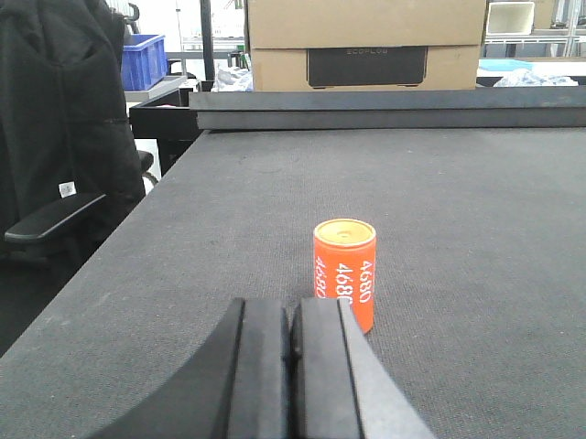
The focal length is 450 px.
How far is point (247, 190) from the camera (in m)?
0.629
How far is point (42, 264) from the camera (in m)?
0.971
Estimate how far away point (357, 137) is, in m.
0.857
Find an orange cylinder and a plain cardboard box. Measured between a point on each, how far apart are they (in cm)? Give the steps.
Orange cylinder: at (344, 242), depth ≈ 31.4 cm
Plain cardboard box: at (449, 26), depth ≈ 86.5 cm
Offset in the image plane ≈ 45.2 cm
Depth offset = 86.5 - 31.4 = 55.1 cm
Distance = √(offset in the image plane² + depth offset²) = √(45.2² + 55.1²) = 71.3 cm
